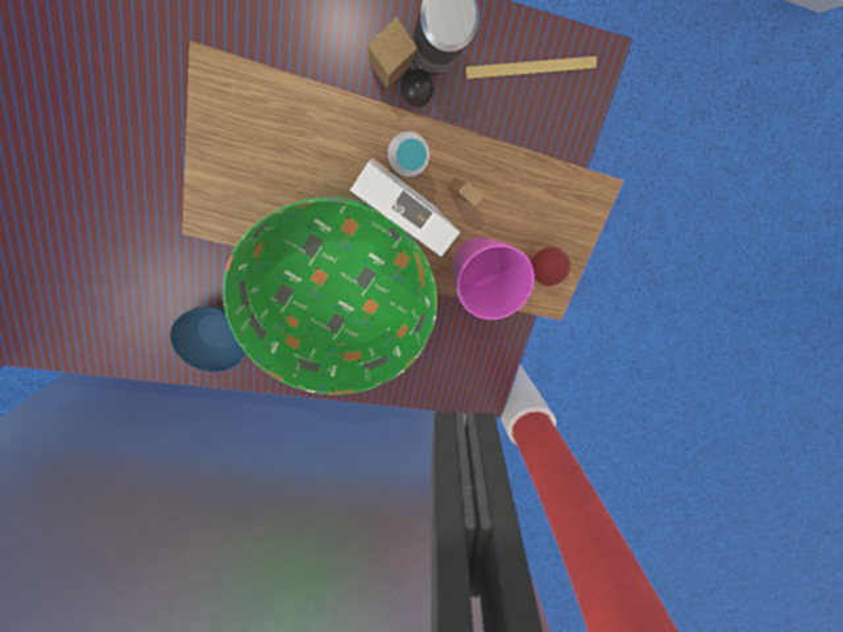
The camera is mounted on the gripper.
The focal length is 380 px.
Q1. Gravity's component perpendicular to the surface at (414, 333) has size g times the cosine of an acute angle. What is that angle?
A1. 83 degrees

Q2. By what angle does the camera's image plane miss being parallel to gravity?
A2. 66 degrees

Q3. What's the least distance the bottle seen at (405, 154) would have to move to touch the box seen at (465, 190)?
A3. 5.0 cm

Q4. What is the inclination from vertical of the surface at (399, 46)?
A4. 90 degrees

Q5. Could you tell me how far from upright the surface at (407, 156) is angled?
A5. 90 degrees

